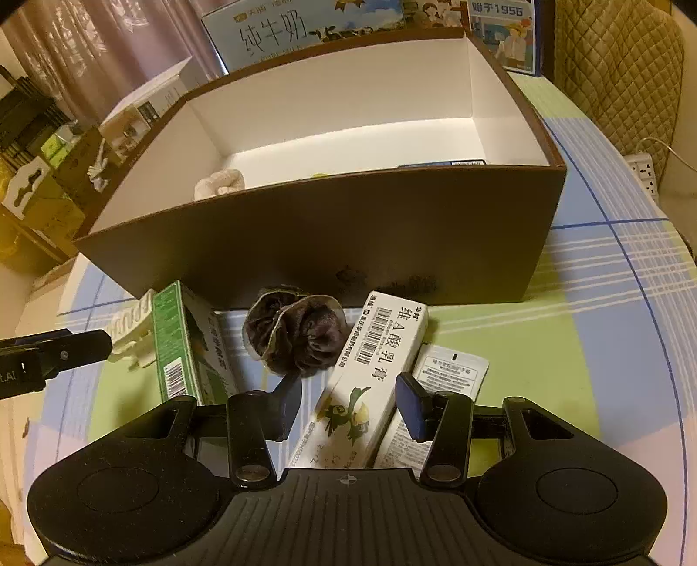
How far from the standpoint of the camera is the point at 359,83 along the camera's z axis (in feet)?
0.982

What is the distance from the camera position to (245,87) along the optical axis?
308 mm

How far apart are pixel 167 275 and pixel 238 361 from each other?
0.088 m

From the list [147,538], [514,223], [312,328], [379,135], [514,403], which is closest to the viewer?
[147,538]

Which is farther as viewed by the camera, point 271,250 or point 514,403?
point 271,250

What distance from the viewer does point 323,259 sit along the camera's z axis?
0.188 meters

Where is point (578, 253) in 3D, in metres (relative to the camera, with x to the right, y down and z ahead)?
(0.182, -0.039, 0.210)

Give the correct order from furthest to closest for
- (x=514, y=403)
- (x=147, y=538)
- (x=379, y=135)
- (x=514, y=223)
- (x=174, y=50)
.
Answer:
(x=174, y=50), (x=379, y=135), (x=514, y=223), (x=514, y=403), (x=147, y=538)

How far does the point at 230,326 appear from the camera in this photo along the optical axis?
26.2cm

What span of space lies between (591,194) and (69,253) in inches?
60.55

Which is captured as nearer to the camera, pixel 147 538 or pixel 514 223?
pixel 147 538

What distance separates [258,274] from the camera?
0.211m

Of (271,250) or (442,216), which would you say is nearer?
(442,216)

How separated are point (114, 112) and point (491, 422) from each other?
667mm

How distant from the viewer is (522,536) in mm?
37

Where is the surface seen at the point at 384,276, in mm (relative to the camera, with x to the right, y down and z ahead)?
(22, -16, 199)

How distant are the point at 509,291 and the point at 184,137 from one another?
1.270 ft

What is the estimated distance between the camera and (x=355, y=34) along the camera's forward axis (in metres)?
0.355

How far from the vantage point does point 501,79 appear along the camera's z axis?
16.8 cm

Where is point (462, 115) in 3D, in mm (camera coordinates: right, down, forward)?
(132, -217, 317)

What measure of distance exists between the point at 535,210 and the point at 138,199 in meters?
0.337

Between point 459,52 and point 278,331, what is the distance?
12.52 inches

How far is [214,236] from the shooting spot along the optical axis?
17.7cm
